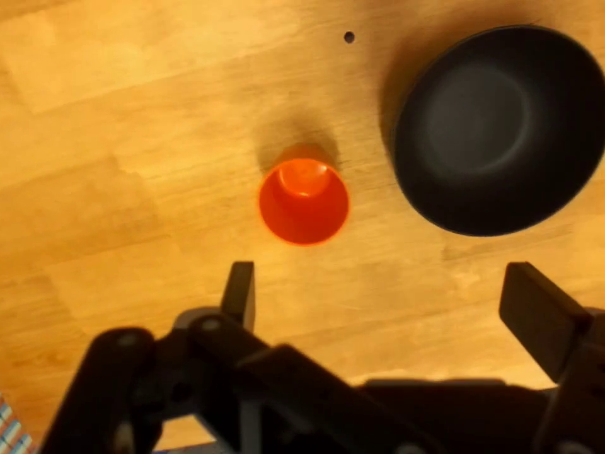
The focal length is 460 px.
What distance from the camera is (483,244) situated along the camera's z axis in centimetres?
48.5

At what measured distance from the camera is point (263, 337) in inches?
21.41

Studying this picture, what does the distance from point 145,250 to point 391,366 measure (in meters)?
0.318

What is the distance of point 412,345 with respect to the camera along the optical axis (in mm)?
546

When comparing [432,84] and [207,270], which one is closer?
[432,84]

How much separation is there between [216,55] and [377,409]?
39.0 cm

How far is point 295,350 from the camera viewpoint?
96 millimetres

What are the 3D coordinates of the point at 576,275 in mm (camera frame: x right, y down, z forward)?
(294, 52, 500)

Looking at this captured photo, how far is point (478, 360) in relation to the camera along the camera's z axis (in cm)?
55.5

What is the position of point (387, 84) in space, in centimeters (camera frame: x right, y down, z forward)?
(7.6, -12.8, 41.6)

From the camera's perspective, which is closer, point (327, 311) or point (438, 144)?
point (438, 144)

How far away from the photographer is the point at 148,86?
0.423 metres

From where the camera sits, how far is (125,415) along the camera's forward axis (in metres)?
0.084

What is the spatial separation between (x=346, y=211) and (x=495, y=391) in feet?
0.959

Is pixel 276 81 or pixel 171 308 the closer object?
pixel 276 81

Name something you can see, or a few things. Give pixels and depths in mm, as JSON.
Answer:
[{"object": "bowl", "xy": [479, 127], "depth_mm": 427}, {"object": "cup", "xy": [303, 205], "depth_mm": 443}]

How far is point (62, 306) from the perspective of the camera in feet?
1.751

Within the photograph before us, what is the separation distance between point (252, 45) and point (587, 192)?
35.0 centimetres
